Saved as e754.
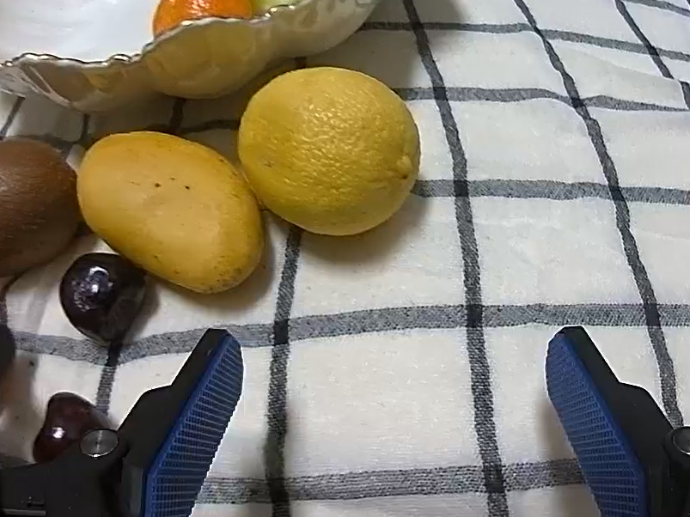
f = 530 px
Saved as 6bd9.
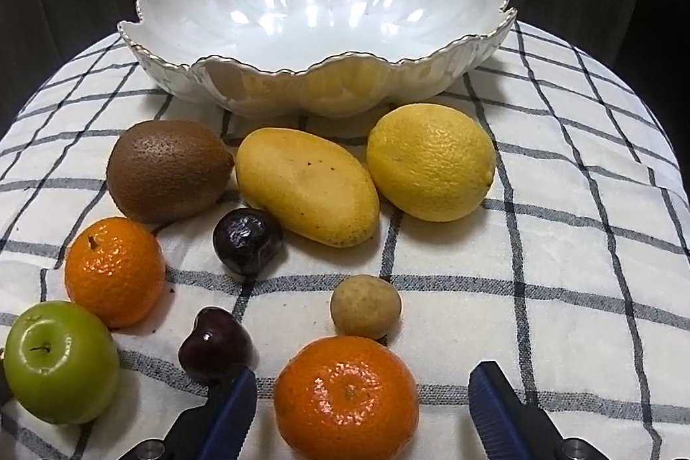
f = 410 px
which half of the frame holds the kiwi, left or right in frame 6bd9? Left
